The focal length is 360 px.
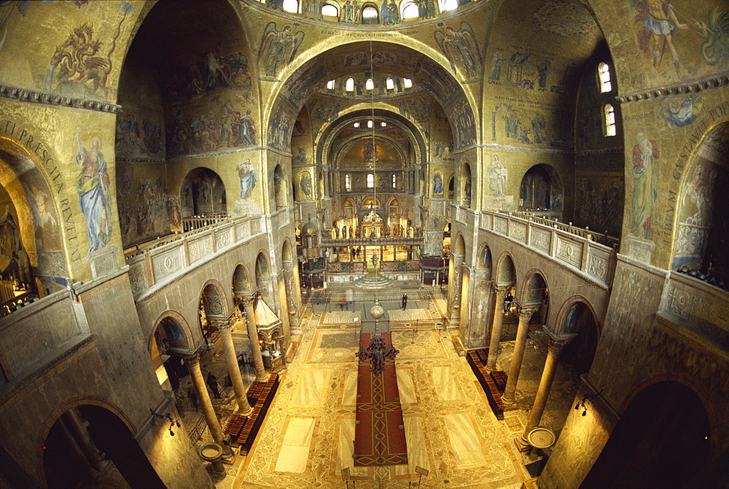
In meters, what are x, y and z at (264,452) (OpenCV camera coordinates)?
(-3.17, 6.63, 11.34)

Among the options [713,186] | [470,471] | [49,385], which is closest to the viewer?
[49,385]

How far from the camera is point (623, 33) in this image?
22.3 feet

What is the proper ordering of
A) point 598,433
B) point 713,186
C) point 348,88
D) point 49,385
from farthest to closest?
point 348,88, point 598,433, point 713,186, point 49,385

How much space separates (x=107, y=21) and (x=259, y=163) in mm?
8515

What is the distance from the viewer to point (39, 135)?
224 inches

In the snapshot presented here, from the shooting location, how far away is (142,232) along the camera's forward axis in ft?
47.2

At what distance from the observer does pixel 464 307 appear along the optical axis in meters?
17.5

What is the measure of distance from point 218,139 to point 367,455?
1322 centimetres

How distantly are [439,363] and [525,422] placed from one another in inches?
181

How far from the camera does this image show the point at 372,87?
84.7ft

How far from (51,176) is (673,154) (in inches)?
425

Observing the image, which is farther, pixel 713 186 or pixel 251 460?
pixel 251 460

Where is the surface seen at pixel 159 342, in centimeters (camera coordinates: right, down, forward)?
(-796, 379, 1382)

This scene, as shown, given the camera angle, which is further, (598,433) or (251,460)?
(251,460)

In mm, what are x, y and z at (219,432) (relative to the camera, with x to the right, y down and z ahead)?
(-4582, 5926, 11227)

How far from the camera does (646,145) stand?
6871 mm

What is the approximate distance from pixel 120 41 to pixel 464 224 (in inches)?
586

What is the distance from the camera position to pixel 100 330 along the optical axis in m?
6.65

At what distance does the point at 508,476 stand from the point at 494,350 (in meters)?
5.60

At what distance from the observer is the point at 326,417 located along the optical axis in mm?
12820

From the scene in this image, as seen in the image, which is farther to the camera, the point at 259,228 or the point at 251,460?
the point at 259,228

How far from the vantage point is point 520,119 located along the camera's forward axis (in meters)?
15.3
